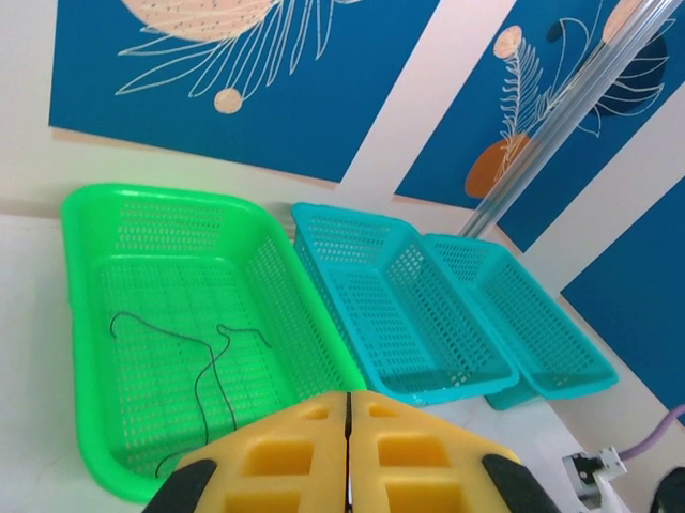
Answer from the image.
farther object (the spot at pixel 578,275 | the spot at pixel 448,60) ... The spot at pixel 578,275
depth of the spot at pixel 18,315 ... 43.2cm
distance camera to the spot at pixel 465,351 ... 64.4cm
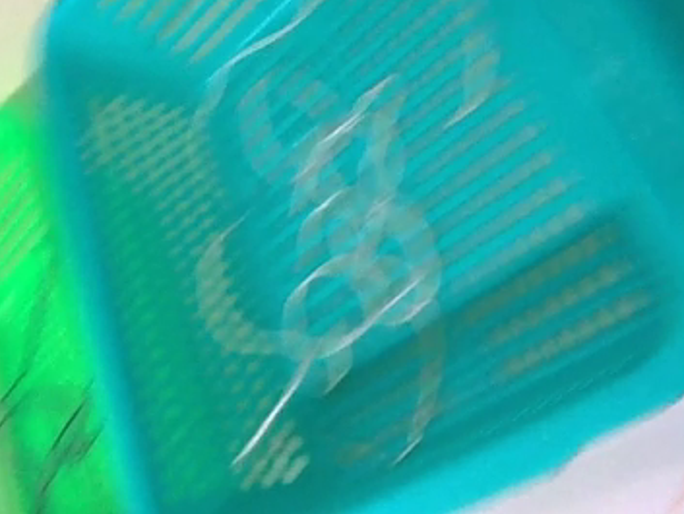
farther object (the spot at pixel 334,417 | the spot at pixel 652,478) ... The spot at pixel 334,417
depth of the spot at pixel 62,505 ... 53.6cm
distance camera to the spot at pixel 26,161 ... 52.2cm
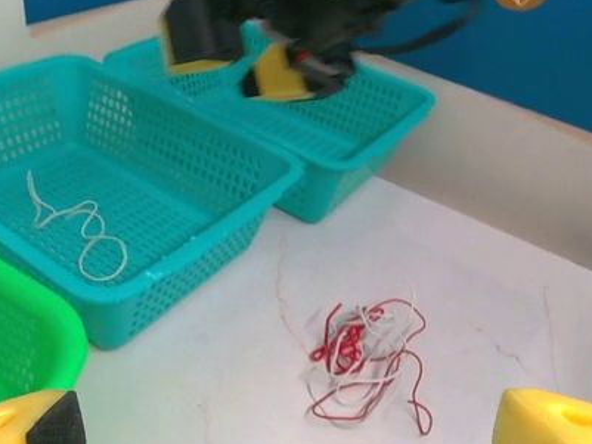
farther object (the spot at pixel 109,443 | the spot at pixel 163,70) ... The spot at pixel 163,70
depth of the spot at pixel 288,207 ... 65.2cm
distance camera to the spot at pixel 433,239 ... 66.7cm
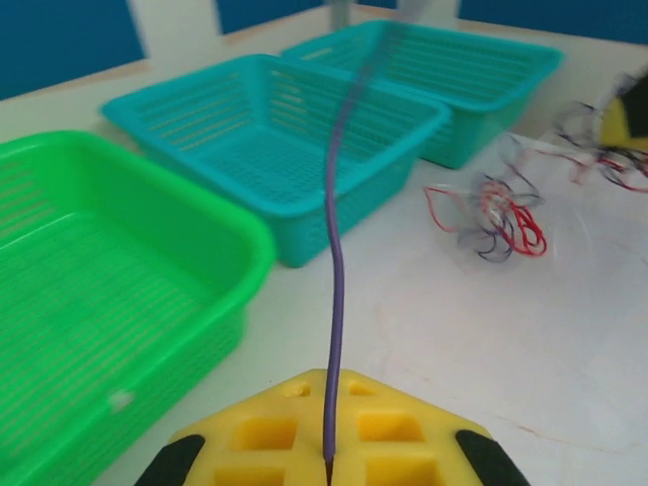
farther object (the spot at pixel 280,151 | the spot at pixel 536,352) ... The spot at pixel 280,151
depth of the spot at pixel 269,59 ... 58.7cm
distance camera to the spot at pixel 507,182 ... 50.5cm
